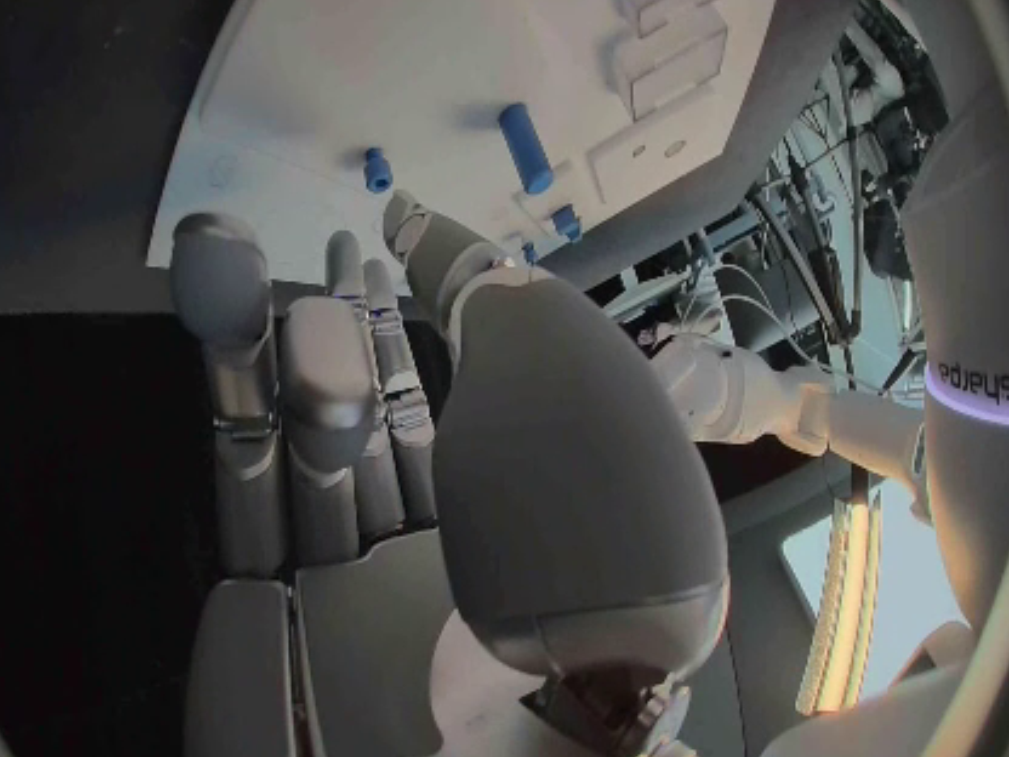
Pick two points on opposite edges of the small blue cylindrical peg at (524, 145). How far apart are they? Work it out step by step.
Physical size ≈ 4.1 cm
Opposite edges: (509, 107), (542, 190)
Size in pixels = √((542 - 509)² + (190 - 107)²) = 89 px
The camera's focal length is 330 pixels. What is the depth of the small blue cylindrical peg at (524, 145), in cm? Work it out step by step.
Depth = focal length × physical size / size in pixels = 330 × 4.1 / 89 = 15.2 cm
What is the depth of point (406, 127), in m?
0.15
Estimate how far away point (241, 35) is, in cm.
7.7
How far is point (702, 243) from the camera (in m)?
1.14
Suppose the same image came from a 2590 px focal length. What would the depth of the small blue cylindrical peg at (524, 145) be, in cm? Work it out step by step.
Depth = focal length × physical size / size in pixels = 2590 × 4.1 / 89 = 119.3 cm
